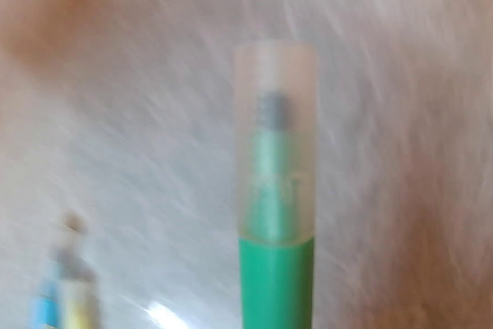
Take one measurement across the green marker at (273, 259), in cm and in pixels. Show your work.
Actual size ≈ 1.4 cm
Endpoints: (240, 259), (313, 259)
Size in the image = 313 − 240 = 73 px
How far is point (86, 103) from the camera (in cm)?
17.3
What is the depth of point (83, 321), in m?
0.154
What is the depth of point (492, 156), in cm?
12.0
